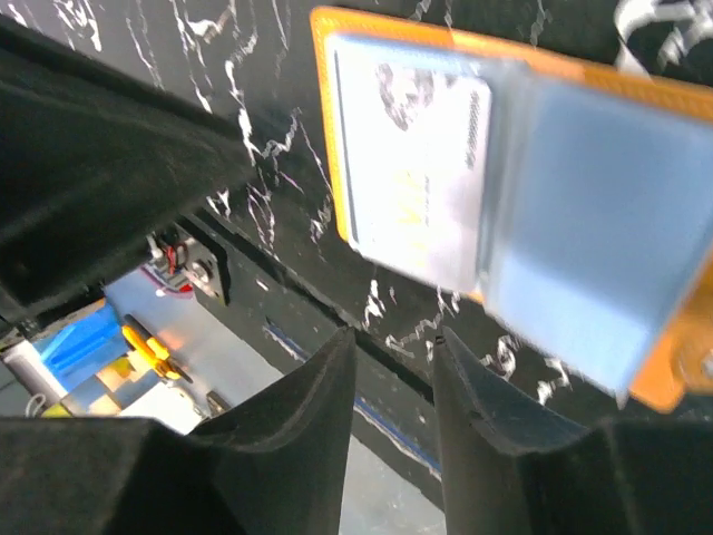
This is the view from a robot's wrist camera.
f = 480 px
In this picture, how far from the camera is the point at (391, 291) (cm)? About 25.0 cm
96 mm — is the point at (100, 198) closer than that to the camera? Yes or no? No
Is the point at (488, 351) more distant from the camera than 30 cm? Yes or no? No
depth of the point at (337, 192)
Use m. About 0.224 m
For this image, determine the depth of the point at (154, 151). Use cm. About 14.7 cm
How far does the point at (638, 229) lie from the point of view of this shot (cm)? About 12.6 cm
